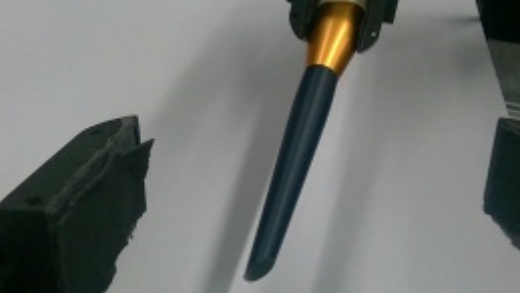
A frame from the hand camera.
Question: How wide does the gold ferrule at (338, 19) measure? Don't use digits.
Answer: Two centimetres.

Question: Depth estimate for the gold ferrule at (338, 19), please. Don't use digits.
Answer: Twenty-one centimetres.

